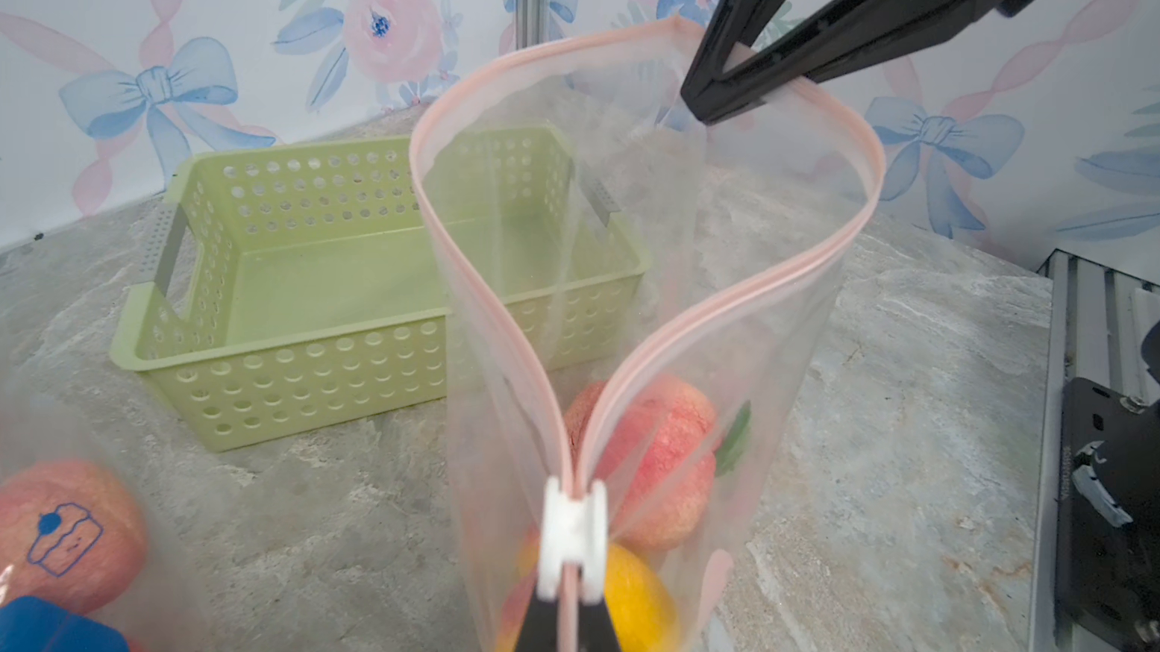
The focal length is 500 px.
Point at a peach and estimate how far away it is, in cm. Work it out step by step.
Pixel: (54, 544)
Edge pixels: (29, 594), (35, 465)
Span in pixels = sqrt((35 - 29)^2 + (594 - 465)^2) = 129 px
Physical span ≈ 4.5 cm
Distance from the camera = focal length * physical span / span in pixels = 500 * 4.5 / 129 = 17.4 cm
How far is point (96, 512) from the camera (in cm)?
19.4
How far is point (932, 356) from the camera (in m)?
0.391
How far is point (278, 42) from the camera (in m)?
0.534
